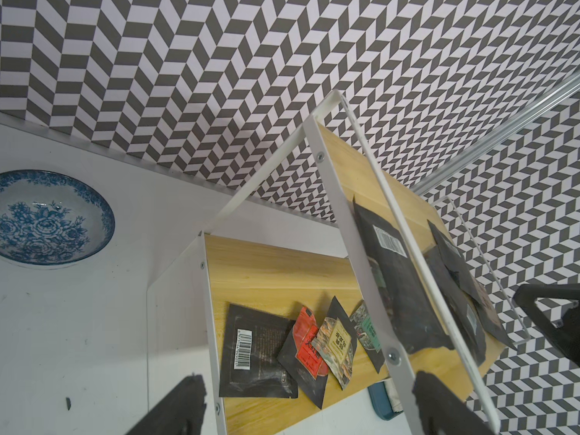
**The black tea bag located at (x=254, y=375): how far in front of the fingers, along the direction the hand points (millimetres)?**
Close to 103 millimetres.

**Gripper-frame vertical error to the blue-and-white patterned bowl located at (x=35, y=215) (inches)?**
Move 1.4 inches down.

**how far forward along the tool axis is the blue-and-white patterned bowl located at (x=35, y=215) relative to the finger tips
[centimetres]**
Estimated 22.2 centimetres.

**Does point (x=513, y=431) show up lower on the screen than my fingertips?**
Yes.

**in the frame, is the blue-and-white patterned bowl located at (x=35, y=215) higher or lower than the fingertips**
The blue-and-white patterned bowl located at (x=35, y=215) is higher in the frame.

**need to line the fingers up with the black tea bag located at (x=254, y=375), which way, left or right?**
left

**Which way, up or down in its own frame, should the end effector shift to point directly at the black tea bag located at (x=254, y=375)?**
Move the gripper down.

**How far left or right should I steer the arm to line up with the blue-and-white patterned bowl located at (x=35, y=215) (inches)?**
About 12.3 inches to the left, I think.

